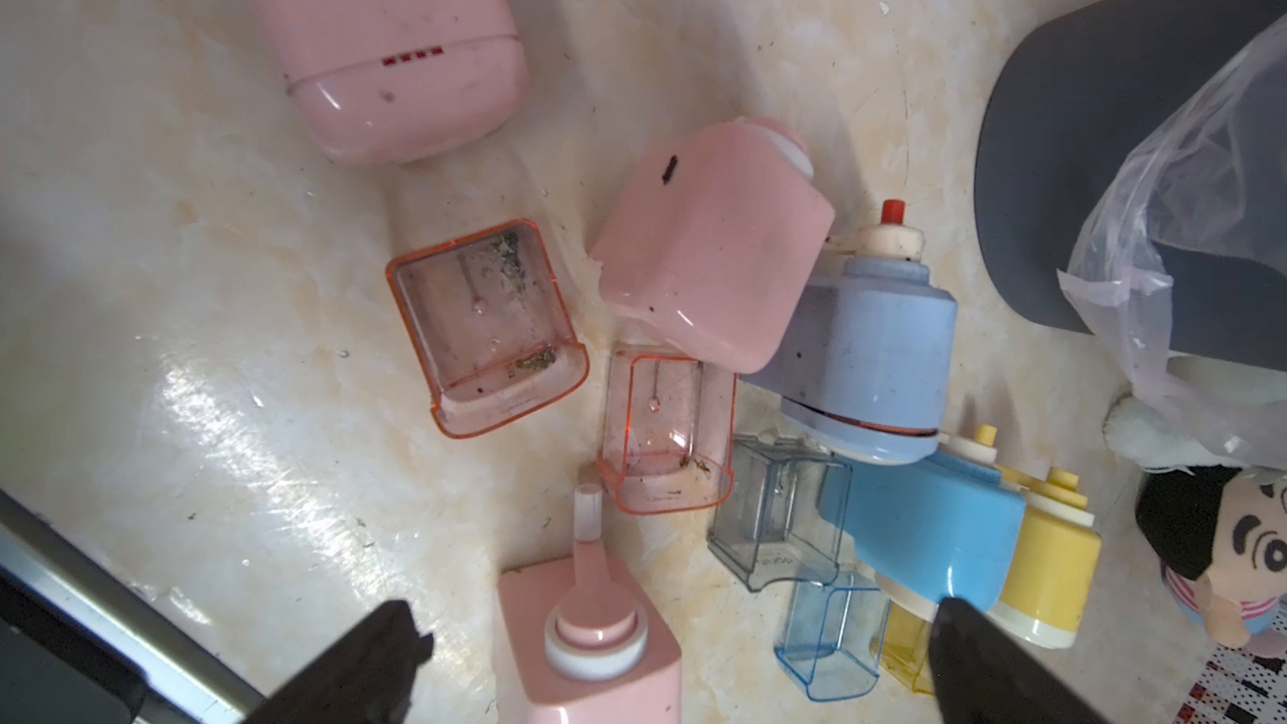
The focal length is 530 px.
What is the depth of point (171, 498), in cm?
17.4
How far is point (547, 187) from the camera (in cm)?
21.5
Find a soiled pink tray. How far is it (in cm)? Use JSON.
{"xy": [486, 326], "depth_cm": 21.1}
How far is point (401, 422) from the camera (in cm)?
20.2
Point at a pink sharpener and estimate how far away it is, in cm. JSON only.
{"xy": [592, 677], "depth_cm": 17.0}
